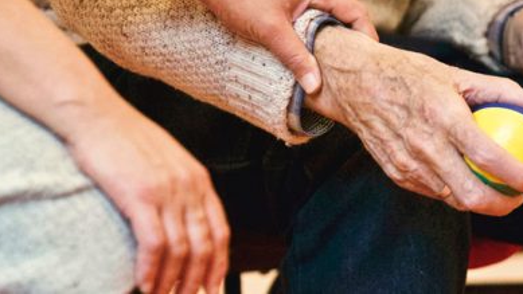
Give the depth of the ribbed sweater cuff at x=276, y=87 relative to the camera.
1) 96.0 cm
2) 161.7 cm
1
